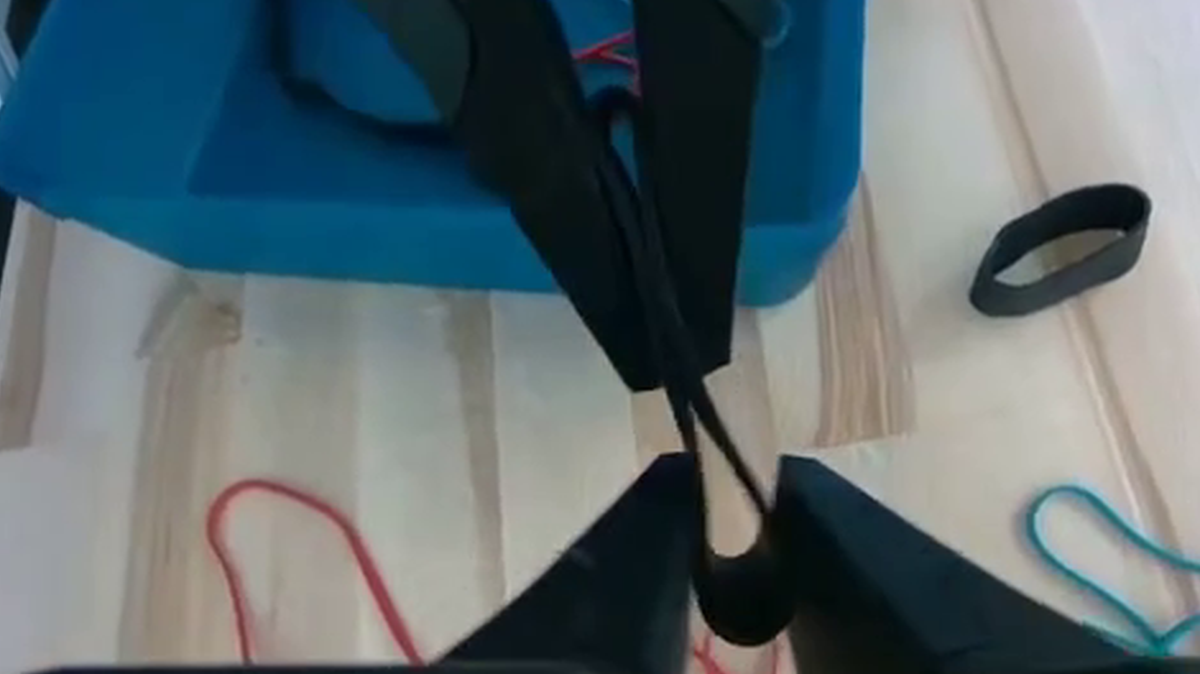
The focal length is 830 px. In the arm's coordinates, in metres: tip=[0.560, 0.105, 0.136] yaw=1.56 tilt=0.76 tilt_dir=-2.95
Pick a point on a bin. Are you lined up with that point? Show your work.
Bin: at (192, 157)
Spot straight below the gripper: (796, 602)
Error right in the picture ≈ -0.217 m
Error up in the picture ≈ 0.162 m
Picture right, in the arm's axes = (cos(yaw), sin(yaw)) = (cos(1.56), sin(1.56)) = (0.011, 1.000)
Picture up, in the arm's axes = (-sin(yaw), cos(yaw)) = (-1.000, 0.011)
Move = error right * picture right + error up * picture up = -0.217 * (0.011, 1.000) + 0.162 * (-1.000, 0.011) = (-0.164, -0.215) m
Goal = tip + move = (0.560, 0.105) + (-0.164, -0.215) = (0.396, -0.110) m
Length of the move = sqrt((-0.164)^2 + (-0.215)^2) = 0.270 m
Lined up (within 0.02 m)? 0.270 >= 0.02, so no
